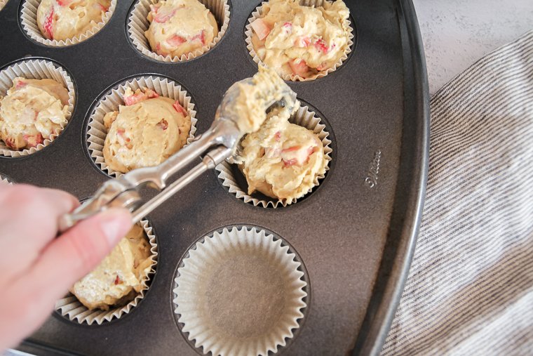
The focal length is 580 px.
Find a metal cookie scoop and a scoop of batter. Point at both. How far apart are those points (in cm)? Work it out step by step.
Metal cookie scoop: pixel (174, 163), depth: about 28.0 cm
Scoop of batter: pixel (282, 159), depth: about 34.7 cm
Gap in the image plane: about 5.3 cm
Depth gap = 34.7 - 28.0 = 6.7 cm
Total distance = sqrt(gap in the image plane^2 + depth gap^2) = sqrt(5.3^2 + 6.7^2) = 8.5 cm
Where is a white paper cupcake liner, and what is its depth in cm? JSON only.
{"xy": [273, 203], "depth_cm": 35.2}
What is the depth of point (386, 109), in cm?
36.0
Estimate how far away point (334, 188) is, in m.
0.34
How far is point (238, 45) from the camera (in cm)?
38.2
